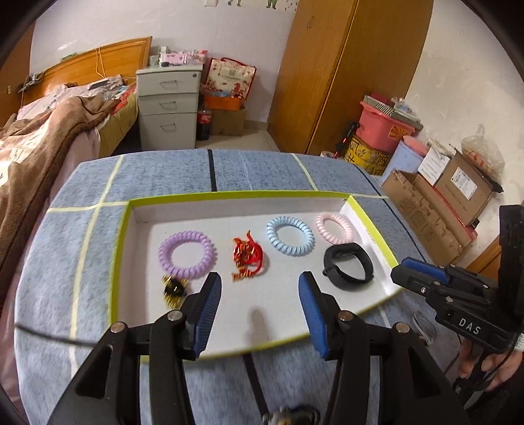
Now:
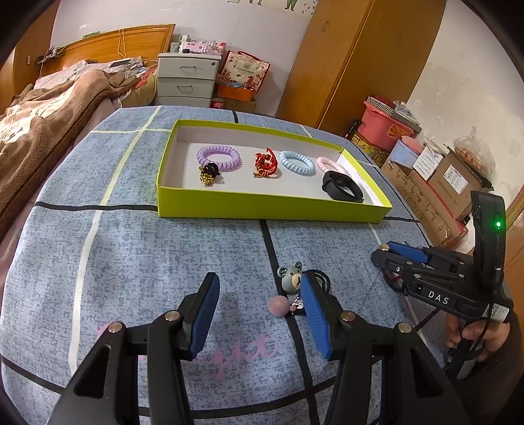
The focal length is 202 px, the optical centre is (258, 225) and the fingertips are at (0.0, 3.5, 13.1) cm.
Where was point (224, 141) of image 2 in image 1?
[195, 213]
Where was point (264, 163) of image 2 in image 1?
[246, 256]
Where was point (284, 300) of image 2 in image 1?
out of view
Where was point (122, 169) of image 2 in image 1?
[80, 282]
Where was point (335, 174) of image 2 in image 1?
[339, 249]
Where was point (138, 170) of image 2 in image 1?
[96, 285]
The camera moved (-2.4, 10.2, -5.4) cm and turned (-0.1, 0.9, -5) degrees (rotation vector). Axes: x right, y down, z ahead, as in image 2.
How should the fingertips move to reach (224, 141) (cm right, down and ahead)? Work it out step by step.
In image 1: (195, 213)
Lens distortion: too large to triangulate
Depth by eye ~ 26.3 cm
Right of the camera ~ -4.8 cm
Down from the camera ~ -11.8 cm
Offset = (right, down, depth) - fingertips = (-4.8, -11.8, 26.3) - (0.0, 3.5, 13.1) = (-4.8, -15.3, 13.2) cm
Between the fingers? no
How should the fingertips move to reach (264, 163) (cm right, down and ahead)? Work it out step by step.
In image 1: (246, 256)
Lens distortion: small
Without the rotation = (246, 256) rotated by (0.1, -0.9, 5) degrees = (240, 254)
Parallax in y = 254 - 163 = 91 px
Pixels from centre = 254 - 225 = 29 px
Depth = (focal length * move down - pixels from centre * move ahead) / parallax = (202 * 10.2 - 29 * (-5.4)) / 91 = (2060.4 - (-156.6)) / 91 = 2217 / 91 = 24.4 cm
Right of the camera ~ 0.7 cm
Down from the camera ~ -7.7 cm
Offset = (right, down, depth) - fingertips = (0.7, -7.7, 24.4) - (0.0, 3.5, 13.1) = (0.7, -11.2, 11.3) cm
Between the fingers? no
